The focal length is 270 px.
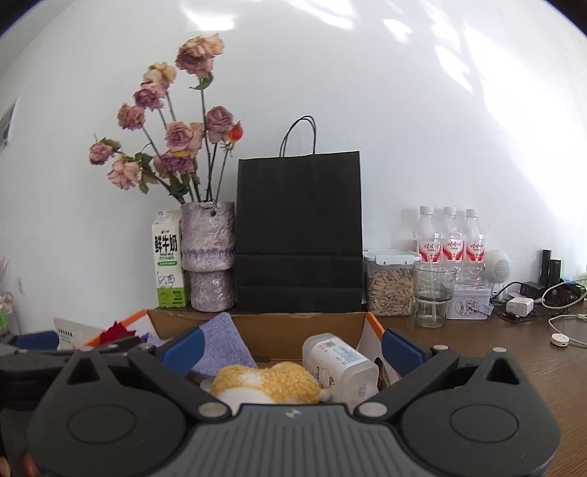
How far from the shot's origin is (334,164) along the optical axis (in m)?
0.499

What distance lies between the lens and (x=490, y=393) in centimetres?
5.2

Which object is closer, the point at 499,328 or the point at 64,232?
the point at 499,328

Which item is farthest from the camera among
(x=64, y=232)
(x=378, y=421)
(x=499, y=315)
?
(x=64, y=232)

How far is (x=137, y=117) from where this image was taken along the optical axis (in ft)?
1.501

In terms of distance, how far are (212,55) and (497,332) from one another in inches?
27.28

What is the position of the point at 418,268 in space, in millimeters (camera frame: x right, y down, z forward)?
(242, 6, 495)

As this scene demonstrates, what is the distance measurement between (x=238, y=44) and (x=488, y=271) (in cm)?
89.3

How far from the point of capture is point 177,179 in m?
0.553

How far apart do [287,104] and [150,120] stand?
0.416m

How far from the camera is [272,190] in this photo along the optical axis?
53.6 cm

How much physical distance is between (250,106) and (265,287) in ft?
1.486

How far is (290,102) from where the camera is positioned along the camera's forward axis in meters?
0.590

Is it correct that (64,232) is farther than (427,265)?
Yes

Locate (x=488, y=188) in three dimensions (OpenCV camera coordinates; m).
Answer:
(0.496, -0.196, 0.544)

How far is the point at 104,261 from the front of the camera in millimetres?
753

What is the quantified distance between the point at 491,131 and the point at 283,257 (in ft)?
2.105

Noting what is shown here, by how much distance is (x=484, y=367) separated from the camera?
0.066 m

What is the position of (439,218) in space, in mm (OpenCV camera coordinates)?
(332, -105, 554)

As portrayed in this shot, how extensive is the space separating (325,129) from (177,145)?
13.50 inches

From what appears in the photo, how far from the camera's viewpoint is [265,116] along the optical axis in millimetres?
604

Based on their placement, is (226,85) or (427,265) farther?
(226,85)

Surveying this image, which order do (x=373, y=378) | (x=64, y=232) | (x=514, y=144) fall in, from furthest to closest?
1. (x=64, y=232)
2. (x=514, y=144)
3. (x=373, y=378)
